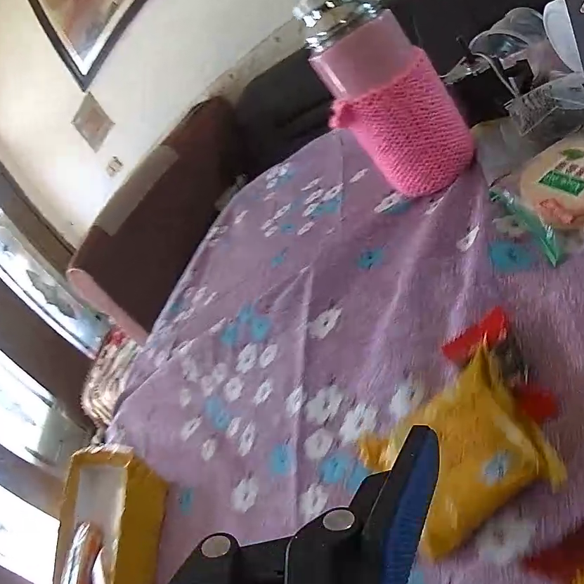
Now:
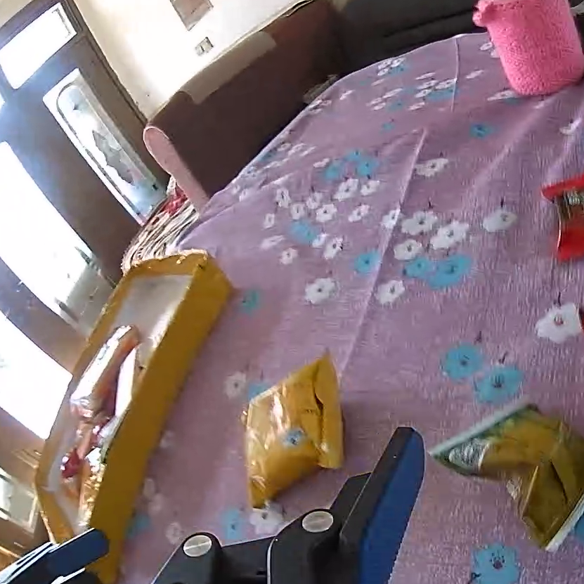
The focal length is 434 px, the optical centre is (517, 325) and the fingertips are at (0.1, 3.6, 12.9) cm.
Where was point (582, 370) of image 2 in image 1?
out of view
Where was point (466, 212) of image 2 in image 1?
[369, 389]
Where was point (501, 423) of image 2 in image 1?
out of view
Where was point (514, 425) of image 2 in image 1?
out of view
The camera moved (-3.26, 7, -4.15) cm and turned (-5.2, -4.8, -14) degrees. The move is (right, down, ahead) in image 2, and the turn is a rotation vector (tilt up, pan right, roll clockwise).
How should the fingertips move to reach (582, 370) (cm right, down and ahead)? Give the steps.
Match in image 1: out of view, so can't triangulate
Estimated depth: about 19.2 cm
Right of the camera = (x - centre x) * depth / focal length = (582 - 517) * 19.2 / 434 = 2.9 cm
Down from the camera = (y - centre y) * depth / focal length = (370 - 325) * 19.2 / 434 = 2.0 cm
From the fingertips = (right, down, depth) - fingertips = (2.9, 2.0, 19.2) - (0.1, 3.6, 12.9) = (2.8, -1.6, 6.3) cm
Between the fingers? no
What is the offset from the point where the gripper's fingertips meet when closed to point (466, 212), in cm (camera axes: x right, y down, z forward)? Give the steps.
Match in image 1: (369, 389)
Lens distortion: small
Corrected for the turn = (369, 389) rotated by (5.2, 4.8, 14) degrees = (403, 316)
Disparity in y = 316 - 212 = 104 px
Pixels from centre = 316 - 325 = -9 px
Depth = (focal length * move down - pixels from centre * move ahead) / disparity = (434 * 7 - (-9) * (-4.15)) / 104 = (3038 - 37.35) / 104 = 3000.65 / 104 = 28.9 cm
Right of the camera: about -3.5 cm
Down from the camera: about -7.7 cm
From the fingertips = (right, down, depth) - fingertips = (-3.5, -7.7, 28.9) - (0.1, 3.6, 12.9) = (-3.6, -11.3, 16.0) cm
Between the fingers? no
